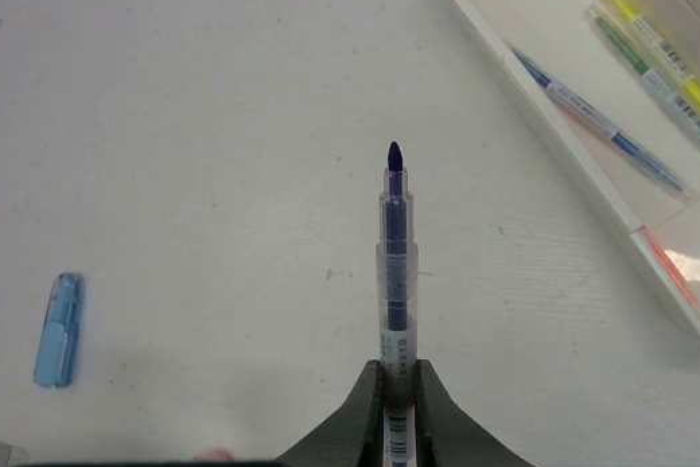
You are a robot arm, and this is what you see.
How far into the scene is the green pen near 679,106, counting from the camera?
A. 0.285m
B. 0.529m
A
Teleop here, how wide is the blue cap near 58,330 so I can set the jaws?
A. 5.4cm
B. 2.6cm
B
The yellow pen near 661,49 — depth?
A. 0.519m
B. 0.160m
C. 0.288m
C
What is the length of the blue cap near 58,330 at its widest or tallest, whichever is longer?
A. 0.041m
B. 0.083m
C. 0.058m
B
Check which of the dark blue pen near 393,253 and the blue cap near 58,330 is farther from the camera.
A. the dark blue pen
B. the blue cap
B
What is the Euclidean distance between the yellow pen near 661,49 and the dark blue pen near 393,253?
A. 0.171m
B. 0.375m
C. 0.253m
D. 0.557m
C
